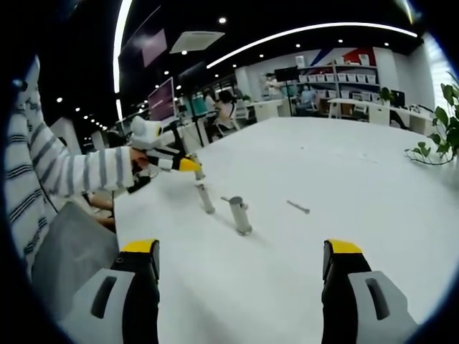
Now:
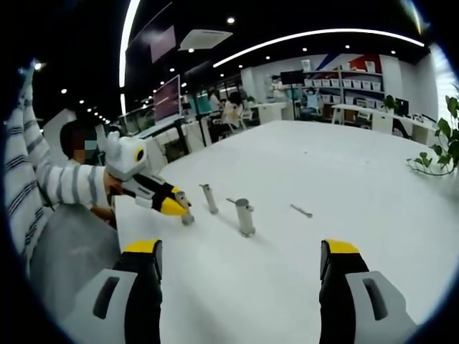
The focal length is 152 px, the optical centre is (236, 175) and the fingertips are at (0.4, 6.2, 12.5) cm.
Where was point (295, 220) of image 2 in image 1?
[292, 217]
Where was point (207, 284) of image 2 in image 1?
[205, 283]
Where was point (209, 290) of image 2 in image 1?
[207, 290]
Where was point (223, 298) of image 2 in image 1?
[221, 298]
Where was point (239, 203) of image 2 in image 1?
[233, 201]
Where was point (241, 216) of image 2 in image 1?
[236, 214]
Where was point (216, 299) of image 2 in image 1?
[214, 299]
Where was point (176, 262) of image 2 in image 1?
[174, 262]
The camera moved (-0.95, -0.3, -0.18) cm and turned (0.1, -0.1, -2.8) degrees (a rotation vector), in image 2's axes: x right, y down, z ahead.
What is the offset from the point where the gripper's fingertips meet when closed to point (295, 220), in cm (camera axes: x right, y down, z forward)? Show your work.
Same point in image 1: (292, 217)
Lens distortion: small
With the camera's turn undone = (292, 217) rotated by (-0.1, 0.1, 2.8) degrees = (290, 220)
Disparity in x = 290 - 295 = -5 px, too small to triangulate
Depth: about 23.6 cm
Right of the camera: about 10.0 cm
Down from the camera: about 7.7 cm
Offset = (right, down, depth) - fingertips = (10.0, 7.7, 23.6) - (0.4, 6.2, 12.5) = (9.6, 1.5, 11.1) cm
Is that point where the fingertips would close? no
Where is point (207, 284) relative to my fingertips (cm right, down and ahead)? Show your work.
Same point in image 1: (205, 283)
Lens distortion: too large to triangulate
Depth: about 16.2 cm
Right of the camera: about -3.9 cm
Down from the camera: about 14.5 cm
Offset = (right, down, depth) - fingertips = (-3.9, 14.5, 16.2) - (0.4, 6.2, 12.5) = (-4.3, 8.3, 3.7) cm
Is that point where the fingertips would close? no
